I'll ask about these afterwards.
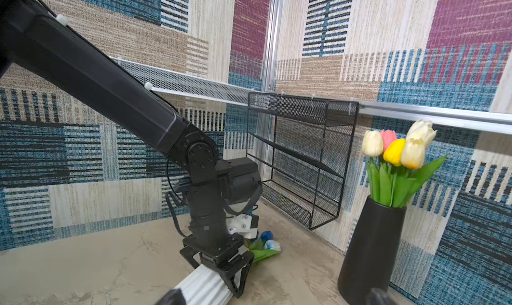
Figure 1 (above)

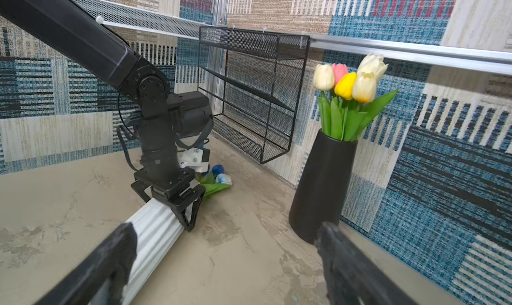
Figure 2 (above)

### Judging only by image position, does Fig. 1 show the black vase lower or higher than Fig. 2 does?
lower

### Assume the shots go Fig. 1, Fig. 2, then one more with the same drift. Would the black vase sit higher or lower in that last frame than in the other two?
higher

